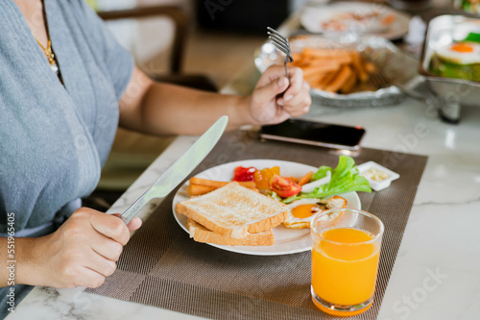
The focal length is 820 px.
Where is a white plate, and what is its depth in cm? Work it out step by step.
Location: (279, 233)
Opposite edges: (180, 188), (360, 208)
Size in pixels = sqrt((360 - 180)**2 + (208 - 188)**2) = 181 px
Actual size ~ 22.0 cm
Depth = focal length * actual size / size in pixels = 820 * 22.0 / 181 = 99.7 cm
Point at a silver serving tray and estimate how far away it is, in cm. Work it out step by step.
Location: (368, 50)
Opposite edges: (256, 54), (416, 75)
Size in pixels = sqrt((416 - 256)**2 + (75 - 54)**2) = 161 px
Actual size ~ 29.7 cm
Depth = focal length * actual size / size in pixels = 820 * 29.7 / 161 = 151.3 cm
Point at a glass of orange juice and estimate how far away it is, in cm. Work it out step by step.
Location: (345, 260)
Opposite edges: (341, 315), (348, 209)
Size in pixels = sqrt((348 - 341)**2 + (315 - 209)**2) = 106 px
Actual size ~ 11.6 cm
Depth = focal length * actual size / size in pixels = 820 * 11.6 / 106 = 89.7 cm
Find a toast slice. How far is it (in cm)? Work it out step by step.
Location: (234, 210)
Opposite edges: (175, 208), (286, 214)
Size in pixels = sqrt((286 - 175)**2 + (214 - 208)**2) = 111 px
Actual size ~ 13.6 cm
Depth = focal length * actual size / size in pixels = 820 * 13.6 / 111 = 100.5 cm
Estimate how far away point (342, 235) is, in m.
0.92
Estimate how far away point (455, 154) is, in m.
1.25
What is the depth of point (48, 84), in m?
1.12
